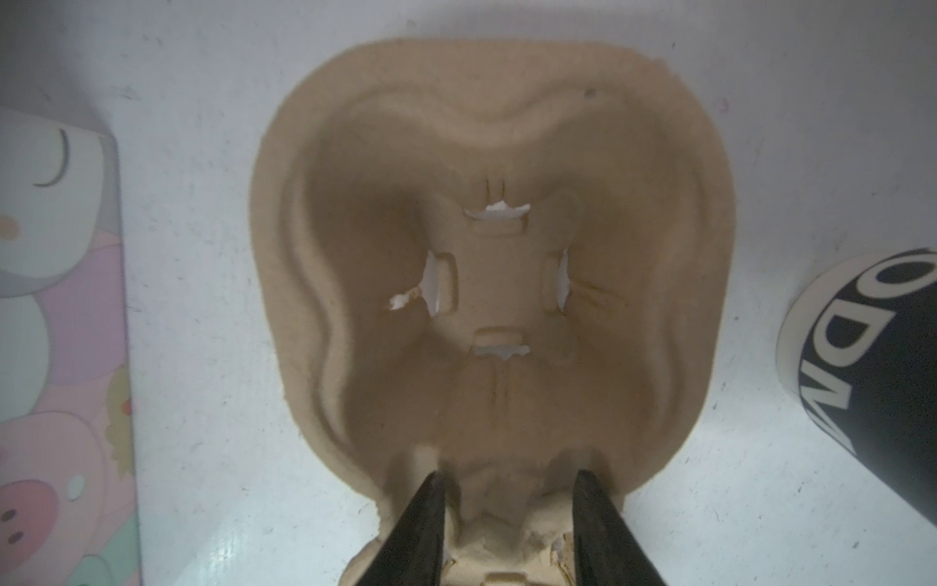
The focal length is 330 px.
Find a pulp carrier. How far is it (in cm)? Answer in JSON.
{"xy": [487, 152], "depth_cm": 7.0}
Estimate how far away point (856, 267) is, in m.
0.11
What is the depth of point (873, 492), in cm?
13.7
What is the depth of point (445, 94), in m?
0.06
